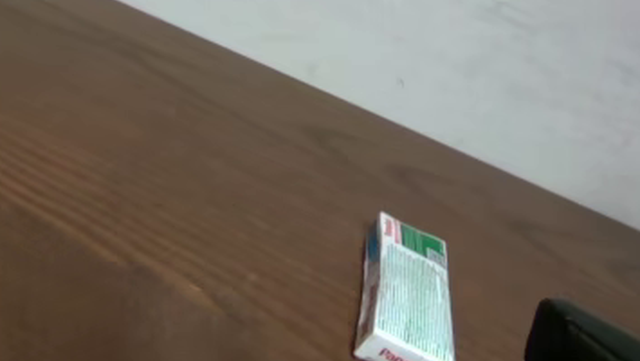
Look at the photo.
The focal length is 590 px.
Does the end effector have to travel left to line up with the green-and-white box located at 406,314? Nope
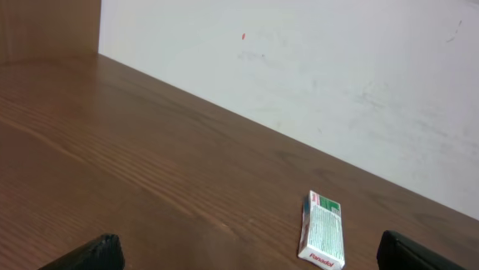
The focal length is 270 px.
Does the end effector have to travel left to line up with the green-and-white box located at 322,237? Nope
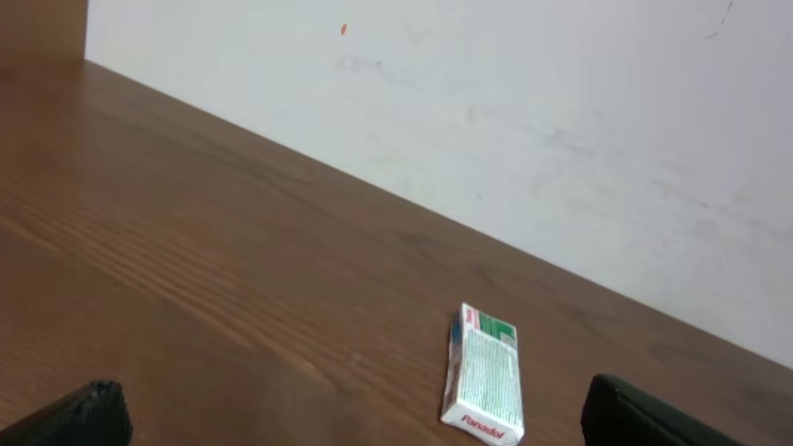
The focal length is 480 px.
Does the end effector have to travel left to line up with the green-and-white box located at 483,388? Nope
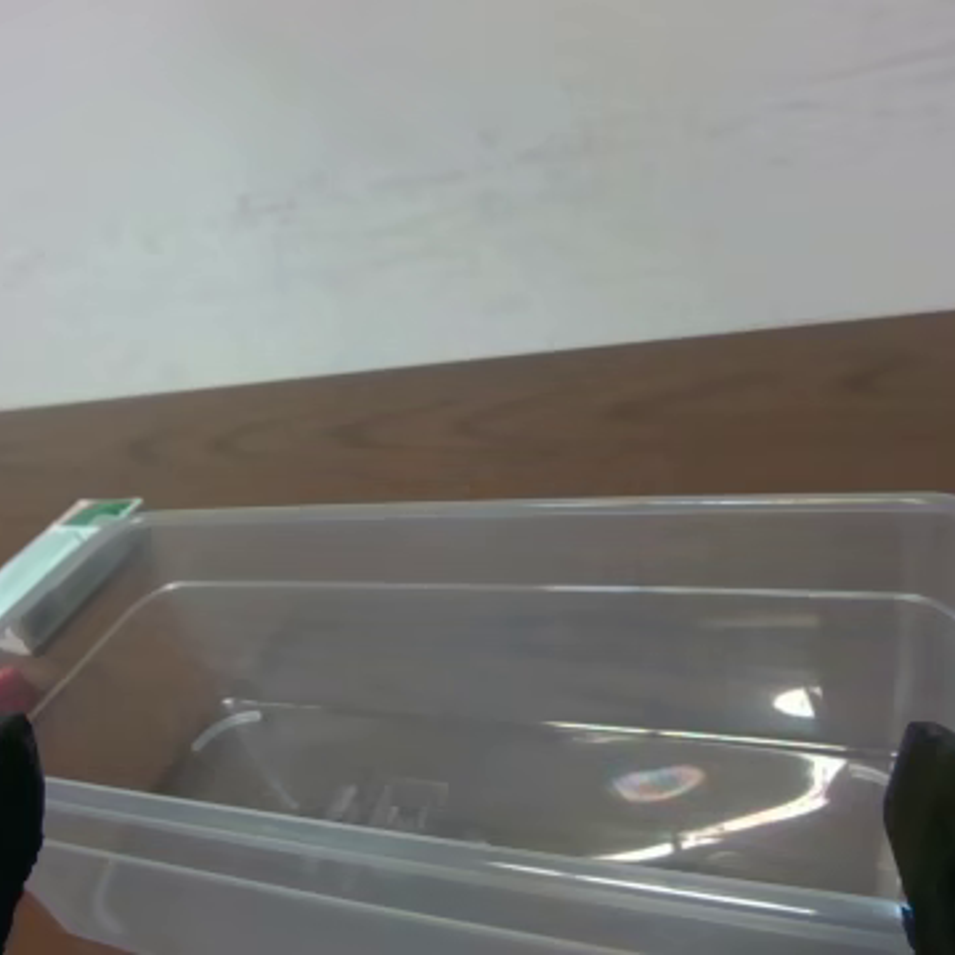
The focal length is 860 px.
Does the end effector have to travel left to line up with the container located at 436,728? Yep
